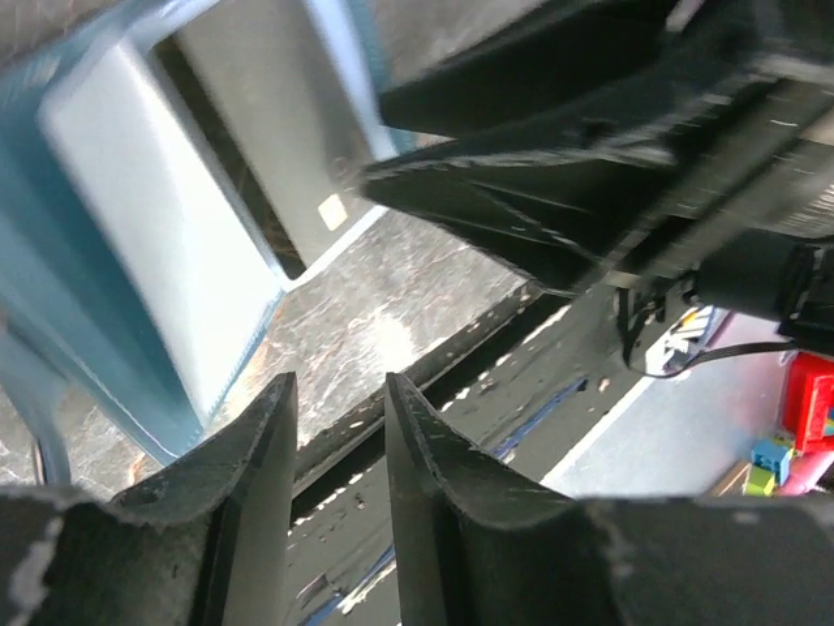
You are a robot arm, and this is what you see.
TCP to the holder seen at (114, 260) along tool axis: 4 centimetres
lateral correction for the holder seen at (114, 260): Left
